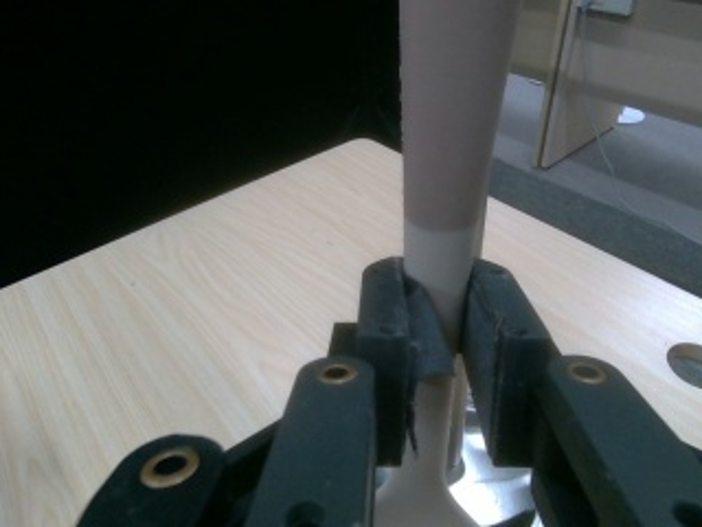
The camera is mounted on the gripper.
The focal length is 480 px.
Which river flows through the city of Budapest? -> The Danube
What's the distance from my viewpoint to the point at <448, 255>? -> About 9.0 cm.
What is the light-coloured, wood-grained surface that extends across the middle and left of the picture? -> A table top
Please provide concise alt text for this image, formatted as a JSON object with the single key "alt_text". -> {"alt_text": "A dark robotic gripper holds a pale, upright handle-like object above a light wood-grain table."}
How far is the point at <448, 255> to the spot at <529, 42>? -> About 185.6 cm.
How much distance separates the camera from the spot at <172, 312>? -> About 47.8 cm.
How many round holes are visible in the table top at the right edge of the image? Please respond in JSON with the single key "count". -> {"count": 1}
